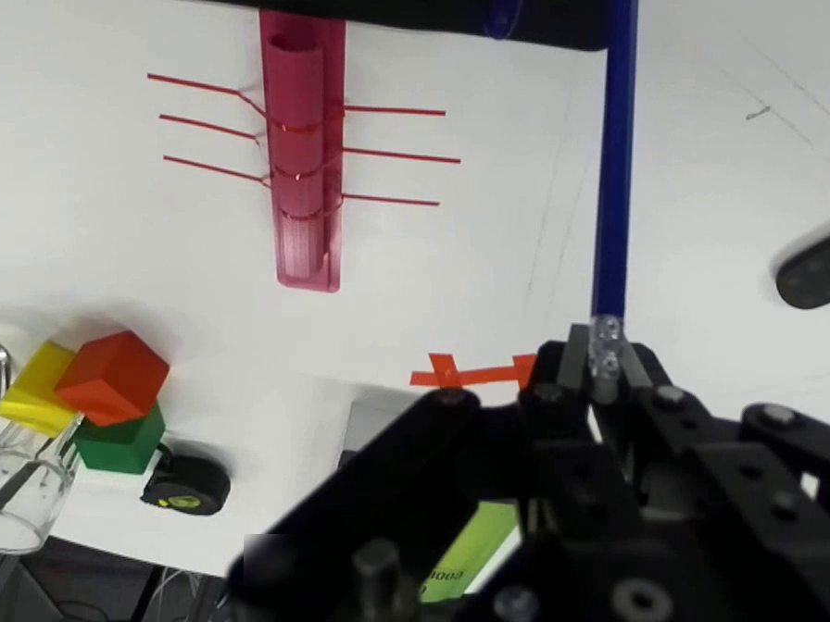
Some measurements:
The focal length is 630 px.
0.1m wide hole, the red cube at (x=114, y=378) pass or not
Yes
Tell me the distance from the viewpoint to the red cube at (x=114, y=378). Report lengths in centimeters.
47.0cm or so.
